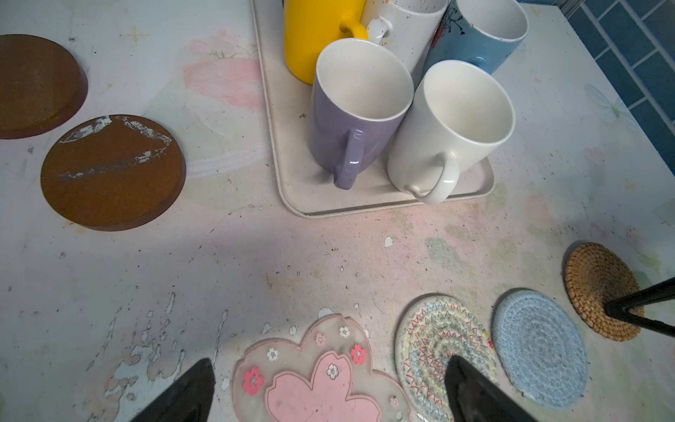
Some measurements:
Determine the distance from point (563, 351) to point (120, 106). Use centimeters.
about 52.7 centimeters
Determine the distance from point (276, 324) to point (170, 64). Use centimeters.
about 29.8 centimeters
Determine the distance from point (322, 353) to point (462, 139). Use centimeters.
about 19.8 centimeters
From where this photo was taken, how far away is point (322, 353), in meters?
about 0.210 meters
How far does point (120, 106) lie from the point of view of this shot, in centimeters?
about 24.9 centimeters
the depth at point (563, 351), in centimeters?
about 25.1 centimeters
